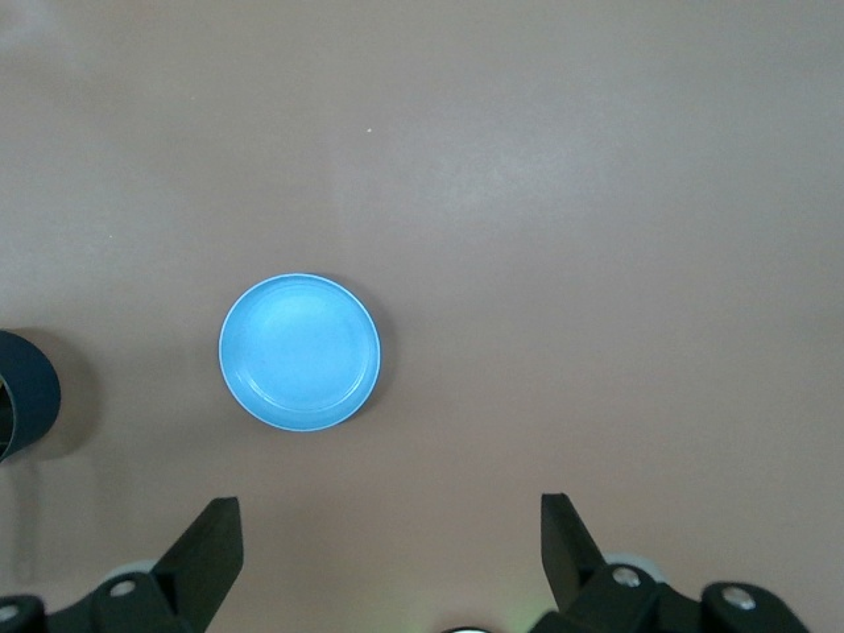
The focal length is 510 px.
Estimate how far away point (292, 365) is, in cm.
64.4
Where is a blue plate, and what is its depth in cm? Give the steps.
Pixel: (300, 348)
Opposite edges: (219, 352), (379, 352)
Apparent size = 379 − 219 = 160 px
Real size ≈ 19.6 cm
Depth = focal length × real size ÷ apparent size = 510 × 19.6 ÷ 160 = 62.5 cm
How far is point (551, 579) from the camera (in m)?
0.135
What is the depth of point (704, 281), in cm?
64.7
